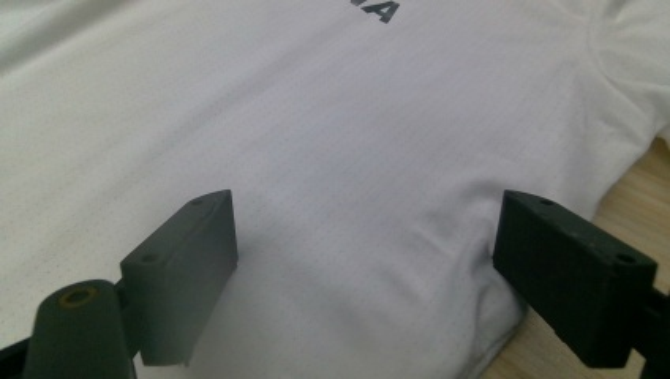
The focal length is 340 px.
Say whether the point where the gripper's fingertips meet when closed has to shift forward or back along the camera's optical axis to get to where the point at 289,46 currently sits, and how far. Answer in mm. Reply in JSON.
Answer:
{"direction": "forward", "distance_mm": 38}

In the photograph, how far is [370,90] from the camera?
0.142 meters

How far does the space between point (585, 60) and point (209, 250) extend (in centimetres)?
16.8

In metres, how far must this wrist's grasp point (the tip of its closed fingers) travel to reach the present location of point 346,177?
0.013

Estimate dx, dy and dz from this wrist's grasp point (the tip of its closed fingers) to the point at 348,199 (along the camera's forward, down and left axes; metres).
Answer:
(0.002, -0.003, 0.004)

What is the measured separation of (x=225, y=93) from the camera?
0.451 feet

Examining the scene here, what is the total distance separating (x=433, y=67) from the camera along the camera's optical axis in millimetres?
148

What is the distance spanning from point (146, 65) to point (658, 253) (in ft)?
0.654

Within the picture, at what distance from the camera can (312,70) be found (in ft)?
0.480

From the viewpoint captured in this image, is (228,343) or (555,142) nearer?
(228,343)

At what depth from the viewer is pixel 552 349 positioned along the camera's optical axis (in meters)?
0.094

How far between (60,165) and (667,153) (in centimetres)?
21.6

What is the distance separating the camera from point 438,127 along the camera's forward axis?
0.432ft

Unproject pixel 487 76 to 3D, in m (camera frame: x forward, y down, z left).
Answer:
(0.145, -0.048, -0.065)

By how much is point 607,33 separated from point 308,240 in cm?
16.5

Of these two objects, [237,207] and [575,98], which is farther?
[575,98]

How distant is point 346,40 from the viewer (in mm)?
154

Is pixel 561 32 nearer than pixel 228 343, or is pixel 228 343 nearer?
pixel 228 343

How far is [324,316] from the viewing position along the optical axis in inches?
3.27

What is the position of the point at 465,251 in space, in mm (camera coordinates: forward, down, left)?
(90, 17, -34)

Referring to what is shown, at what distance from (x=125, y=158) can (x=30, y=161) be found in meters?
0.035

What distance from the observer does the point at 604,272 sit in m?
0.059

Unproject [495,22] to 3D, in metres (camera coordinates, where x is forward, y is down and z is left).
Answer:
(0.160, -0.078, -0.075)

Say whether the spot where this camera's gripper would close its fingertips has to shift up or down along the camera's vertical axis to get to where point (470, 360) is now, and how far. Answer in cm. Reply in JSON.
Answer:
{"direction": "down", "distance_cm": 3.9}
